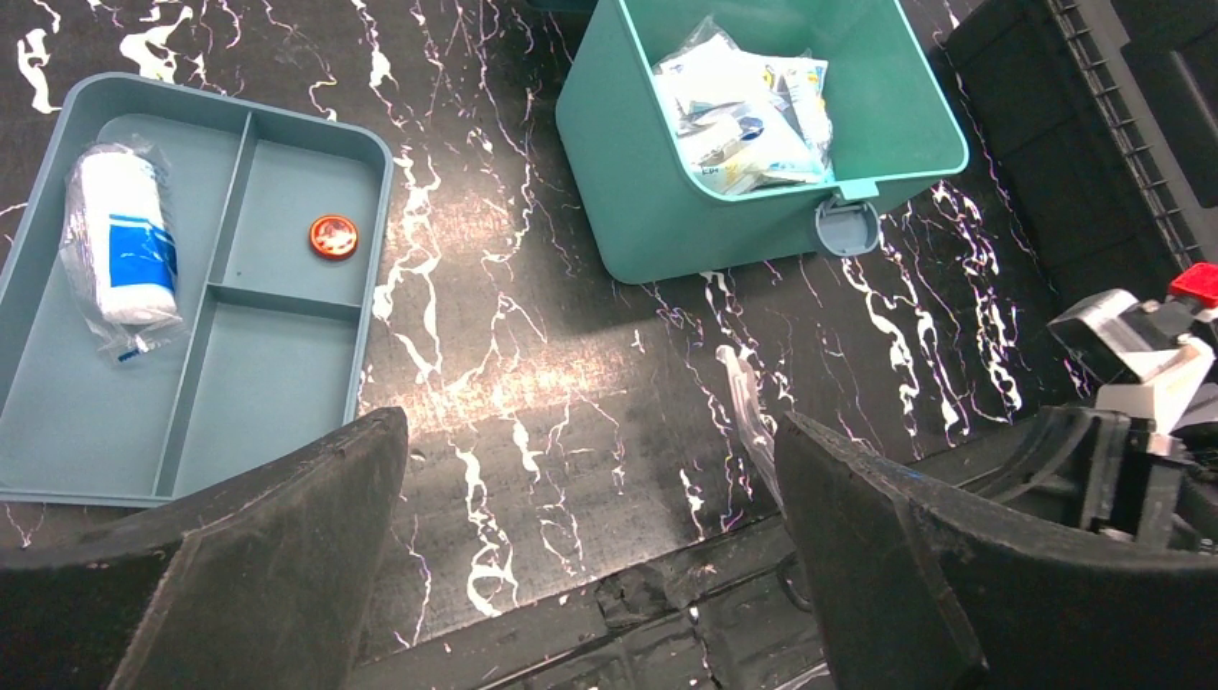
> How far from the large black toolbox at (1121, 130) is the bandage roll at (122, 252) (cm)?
approx. 69.2 cm
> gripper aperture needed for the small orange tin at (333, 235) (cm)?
approx. 2.7 cm
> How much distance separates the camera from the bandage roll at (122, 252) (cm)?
approx. 28.9 cm
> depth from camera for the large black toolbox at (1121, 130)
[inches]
approx. 19.5 in
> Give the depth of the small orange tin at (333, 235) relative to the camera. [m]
approx. 0.350 m
